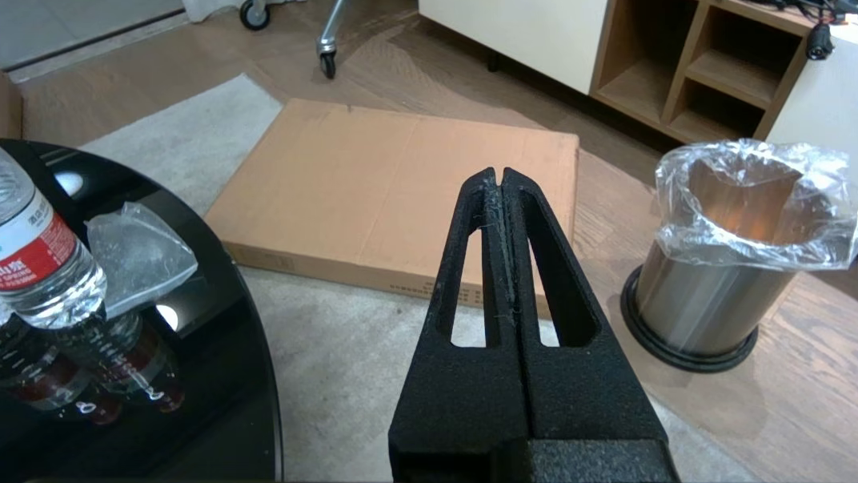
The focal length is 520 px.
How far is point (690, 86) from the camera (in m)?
1.07
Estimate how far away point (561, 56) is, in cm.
122.3
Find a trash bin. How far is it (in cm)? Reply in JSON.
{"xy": [764, 219], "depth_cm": 80.0}
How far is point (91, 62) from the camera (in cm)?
162.3
